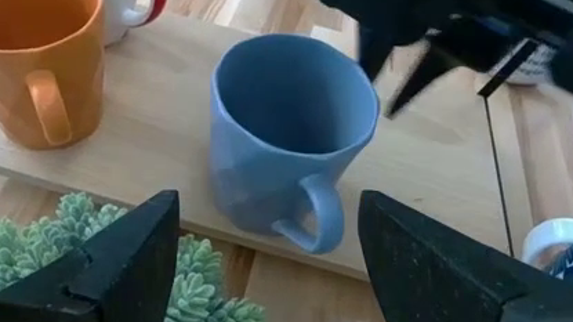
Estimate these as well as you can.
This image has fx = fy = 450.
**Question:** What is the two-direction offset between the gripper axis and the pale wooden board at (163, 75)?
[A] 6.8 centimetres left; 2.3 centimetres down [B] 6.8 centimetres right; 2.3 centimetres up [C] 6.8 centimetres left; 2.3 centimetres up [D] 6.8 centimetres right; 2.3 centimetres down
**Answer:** A

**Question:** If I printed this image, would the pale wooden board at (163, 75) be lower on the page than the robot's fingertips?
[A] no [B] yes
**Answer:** A

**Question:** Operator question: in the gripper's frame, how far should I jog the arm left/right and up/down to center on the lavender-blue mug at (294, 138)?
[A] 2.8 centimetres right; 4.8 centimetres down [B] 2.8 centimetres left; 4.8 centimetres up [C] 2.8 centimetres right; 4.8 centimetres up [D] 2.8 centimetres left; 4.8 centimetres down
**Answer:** A

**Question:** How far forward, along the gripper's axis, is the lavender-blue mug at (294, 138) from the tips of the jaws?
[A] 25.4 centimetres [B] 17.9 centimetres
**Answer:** B

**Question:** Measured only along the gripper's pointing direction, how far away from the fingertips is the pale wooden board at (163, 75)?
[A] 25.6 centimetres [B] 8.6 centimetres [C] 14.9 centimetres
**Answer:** A

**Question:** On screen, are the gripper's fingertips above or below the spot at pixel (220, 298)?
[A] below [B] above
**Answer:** B

